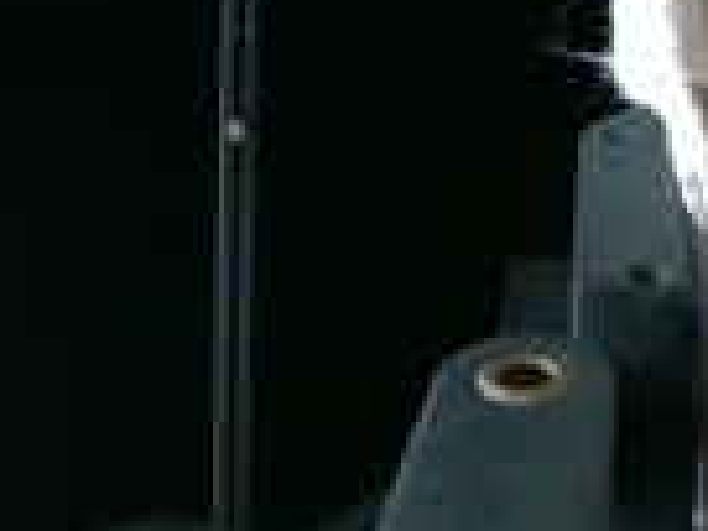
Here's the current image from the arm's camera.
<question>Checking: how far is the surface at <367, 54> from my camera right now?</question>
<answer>1.25 m</answer>
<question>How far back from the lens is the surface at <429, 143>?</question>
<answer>1.29 m</answer>
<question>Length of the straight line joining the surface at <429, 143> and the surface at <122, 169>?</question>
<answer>0.32 m</answer>
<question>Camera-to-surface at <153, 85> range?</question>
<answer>1.24 m</answer>
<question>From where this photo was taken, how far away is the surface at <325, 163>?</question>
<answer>1.28 m</answer>
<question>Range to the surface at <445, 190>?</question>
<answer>1.30 m</answer>
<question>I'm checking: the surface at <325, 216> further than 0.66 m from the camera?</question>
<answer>yes</answer>
